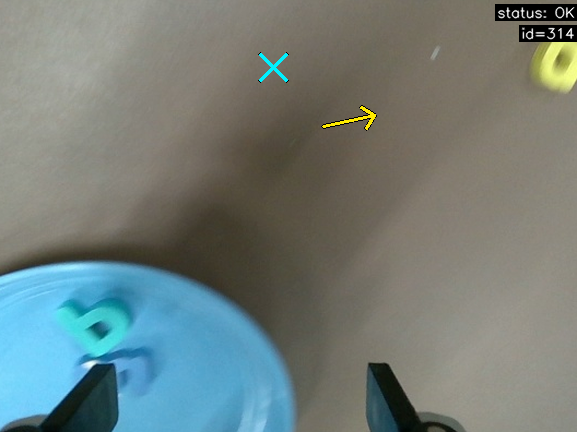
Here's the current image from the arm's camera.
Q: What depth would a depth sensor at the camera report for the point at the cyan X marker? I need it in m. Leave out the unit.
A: 0.195
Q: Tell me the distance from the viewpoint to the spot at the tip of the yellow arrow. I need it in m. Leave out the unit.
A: 0.213
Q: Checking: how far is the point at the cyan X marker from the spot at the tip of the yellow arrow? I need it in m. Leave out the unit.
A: 0.056
